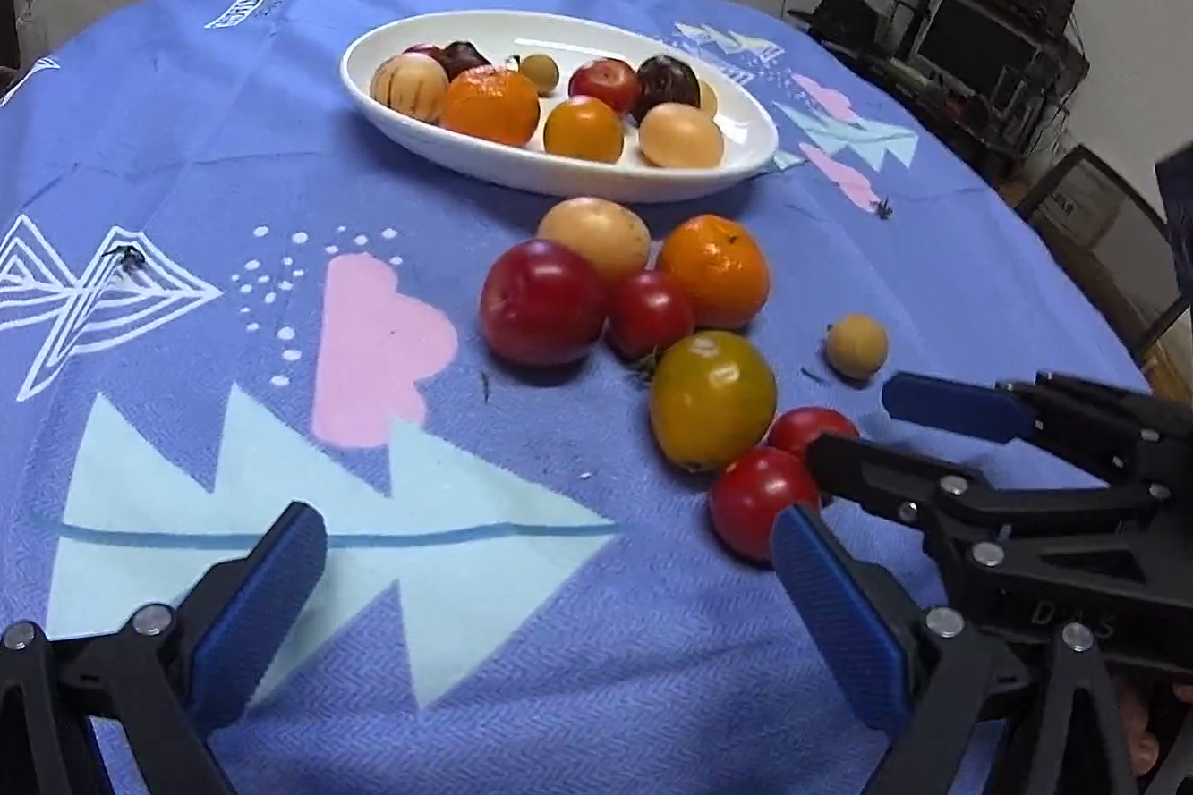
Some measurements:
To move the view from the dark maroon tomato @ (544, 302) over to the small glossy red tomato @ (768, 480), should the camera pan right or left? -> right
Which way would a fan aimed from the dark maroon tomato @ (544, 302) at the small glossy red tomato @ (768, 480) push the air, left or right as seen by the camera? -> right
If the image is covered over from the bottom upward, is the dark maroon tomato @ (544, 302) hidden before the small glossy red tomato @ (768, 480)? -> no
